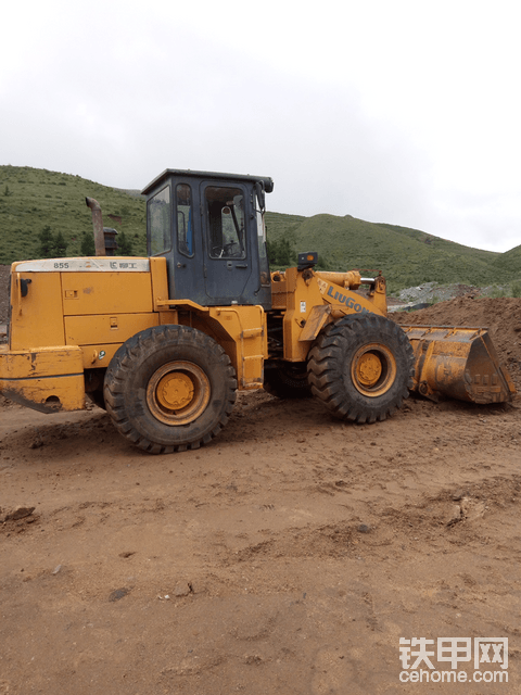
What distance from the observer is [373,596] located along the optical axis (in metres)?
2.73

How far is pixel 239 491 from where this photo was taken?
4223 millimetres

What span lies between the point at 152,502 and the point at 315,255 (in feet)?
11.9

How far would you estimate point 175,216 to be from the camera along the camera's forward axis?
18.4 ft

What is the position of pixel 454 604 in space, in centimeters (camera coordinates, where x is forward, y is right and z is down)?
(267, 103, 137)

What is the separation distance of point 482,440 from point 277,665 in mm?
4122

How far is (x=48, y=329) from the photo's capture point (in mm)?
5176

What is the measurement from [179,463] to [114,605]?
7.66 feet

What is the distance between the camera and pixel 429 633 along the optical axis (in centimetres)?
245

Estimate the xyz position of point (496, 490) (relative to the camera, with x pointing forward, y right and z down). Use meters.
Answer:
(4.16, 1.96, 1.18)

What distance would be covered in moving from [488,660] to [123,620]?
1.76 m

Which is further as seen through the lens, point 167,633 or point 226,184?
point 226,184

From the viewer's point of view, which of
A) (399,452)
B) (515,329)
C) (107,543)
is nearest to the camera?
(107,543)

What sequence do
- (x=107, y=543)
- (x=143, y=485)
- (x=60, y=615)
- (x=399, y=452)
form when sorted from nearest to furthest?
1. (x=60, y=615)
2. (x=107, y=543)
3. (x=143, y=485)
4. (x=399, y=452)

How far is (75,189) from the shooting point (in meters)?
63.0

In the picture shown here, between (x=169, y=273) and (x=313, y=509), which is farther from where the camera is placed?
(x=169, y=273)

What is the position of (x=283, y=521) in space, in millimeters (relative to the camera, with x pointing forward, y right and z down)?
(3637, 169, 1262)

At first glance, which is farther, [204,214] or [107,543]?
[204,214]

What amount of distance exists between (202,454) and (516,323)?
7592mm

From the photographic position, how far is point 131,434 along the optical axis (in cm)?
511

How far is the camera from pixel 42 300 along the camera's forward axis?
5152mm

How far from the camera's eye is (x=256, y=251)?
6070 millimetres

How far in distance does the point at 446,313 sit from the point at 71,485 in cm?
995
